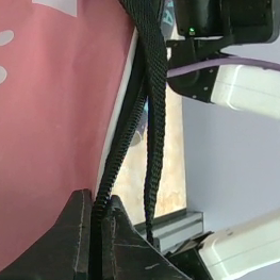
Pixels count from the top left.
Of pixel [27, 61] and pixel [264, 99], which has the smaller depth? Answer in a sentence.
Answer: Out of pixel [27, 61] and pixel [264, 99], closest to the camera is pixel [27, 61].
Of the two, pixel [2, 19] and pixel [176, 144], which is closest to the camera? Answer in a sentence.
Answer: In the comparison between pixel [2, 19] and pixel [176, 144], the closer to the camera is pixel [2, 19].
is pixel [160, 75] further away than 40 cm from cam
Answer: no
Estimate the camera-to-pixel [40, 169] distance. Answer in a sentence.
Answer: Measured from the camera, pixel [40, 169] is 17.4 cm away.
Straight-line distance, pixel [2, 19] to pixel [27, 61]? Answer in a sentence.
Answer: The real-world distance between pixel [2, 19] and pixel [27, 61] is approximately 2.9 cm.
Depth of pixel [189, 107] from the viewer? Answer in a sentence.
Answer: Seen from the camera, pixel [189, 107] lies at a depth of 92.0 cm.
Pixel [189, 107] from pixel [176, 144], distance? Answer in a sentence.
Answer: Going straight from pixel [189, 107] to pixel [176, 144] covers 13.0 cm.
